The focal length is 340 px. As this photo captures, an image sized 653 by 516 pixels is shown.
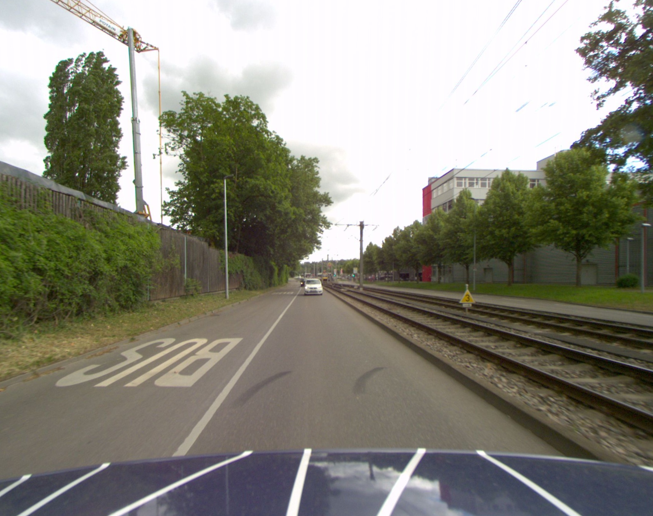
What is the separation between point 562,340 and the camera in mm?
8711

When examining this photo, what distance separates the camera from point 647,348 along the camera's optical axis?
7976 mm

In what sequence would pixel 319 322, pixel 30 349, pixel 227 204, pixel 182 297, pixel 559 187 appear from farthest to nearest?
1. pixel 559 187
2. pixel 227 204
3. pixel 182 297
4. pixel 319 322
5. pixel 30 349

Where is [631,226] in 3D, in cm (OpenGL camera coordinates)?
(2529, 248, -2987)

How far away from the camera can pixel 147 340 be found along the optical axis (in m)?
8.87

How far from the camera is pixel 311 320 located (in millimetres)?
13074

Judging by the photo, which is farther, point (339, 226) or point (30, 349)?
point (339, 226)

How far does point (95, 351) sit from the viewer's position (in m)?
6.90

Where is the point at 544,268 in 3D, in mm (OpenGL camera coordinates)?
(27095, -1468, -43861)

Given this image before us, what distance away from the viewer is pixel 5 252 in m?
5.85

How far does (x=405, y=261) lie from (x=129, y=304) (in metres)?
59.0

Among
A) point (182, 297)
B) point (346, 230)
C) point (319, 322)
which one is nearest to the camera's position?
point (319, 322)

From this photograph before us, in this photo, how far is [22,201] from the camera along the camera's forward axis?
22.9 ft

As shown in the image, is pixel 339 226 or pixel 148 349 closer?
pixel 148 349

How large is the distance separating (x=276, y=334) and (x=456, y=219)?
42.9 meters

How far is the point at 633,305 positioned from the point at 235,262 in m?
25.0

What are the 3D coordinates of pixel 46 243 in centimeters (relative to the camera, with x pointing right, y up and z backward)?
(-597, 30, -683)

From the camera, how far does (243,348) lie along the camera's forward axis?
7.97 meters

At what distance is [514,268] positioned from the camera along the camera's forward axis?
48732mm

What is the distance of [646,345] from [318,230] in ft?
118

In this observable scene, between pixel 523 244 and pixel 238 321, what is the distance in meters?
34.2

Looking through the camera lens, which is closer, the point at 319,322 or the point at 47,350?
the point at 47,350

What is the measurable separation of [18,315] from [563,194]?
3556 centimetres
